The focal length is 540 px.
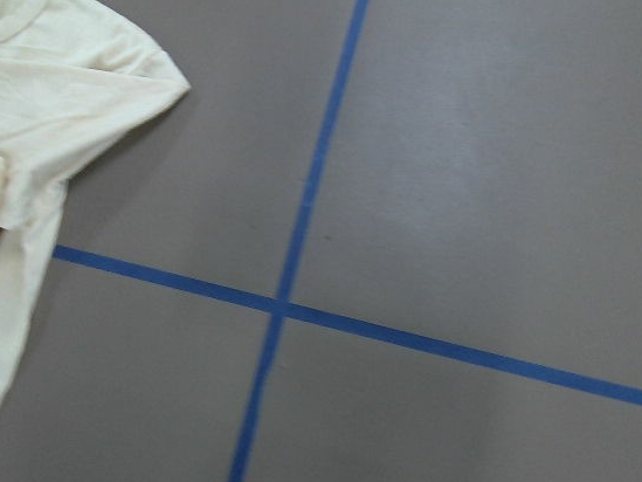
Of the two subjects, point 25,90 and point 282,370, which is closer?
point 282,370

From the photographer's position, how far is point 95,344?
362 millimetres

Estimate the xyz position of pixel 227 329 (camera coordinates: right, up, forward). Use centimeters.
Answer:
(-6.4, -6.0, 36.6)

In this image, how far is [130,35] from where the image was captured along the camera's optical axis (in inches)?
17.04

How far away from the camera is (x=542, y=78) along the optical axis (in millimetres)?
425

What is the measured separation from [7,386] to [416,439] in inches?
10.73

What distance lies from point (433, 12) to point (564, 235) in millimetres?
205

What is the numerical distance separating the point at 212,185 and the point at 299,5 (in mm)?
170

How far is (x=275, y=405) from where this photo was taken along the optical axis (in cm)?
35.2

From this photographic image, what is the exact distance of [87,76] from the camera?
0.42 meters

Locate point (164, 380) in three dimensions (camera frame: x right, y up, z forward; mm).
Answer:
(-104, -93, 356)

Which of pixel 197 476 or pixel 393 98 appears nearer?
pixel 197 476

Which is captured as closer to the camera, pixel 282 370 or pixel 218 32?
pixel 282 370

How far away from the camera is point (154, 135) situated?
0.41 m

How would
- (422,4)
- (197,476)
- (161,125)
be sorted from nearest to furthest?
(197,476)
(161,125)
(422,4)

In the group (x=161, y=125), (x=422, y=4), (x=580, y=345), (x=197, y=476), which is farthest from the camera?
(x=422, y=4)

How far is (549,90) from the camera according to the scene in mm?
422

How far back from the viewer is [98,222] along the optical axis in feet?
1.27

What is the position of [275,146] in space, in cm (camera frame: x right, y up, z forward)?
(-3.4, 7.1, 40.6)

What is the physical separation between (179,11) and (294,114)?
134mm

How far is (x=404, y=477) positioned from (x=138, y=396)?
0.18 metres

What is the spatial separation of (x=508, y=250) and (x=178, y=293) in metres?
0.23

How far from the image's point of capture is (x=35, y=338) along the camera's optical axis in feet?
1.19
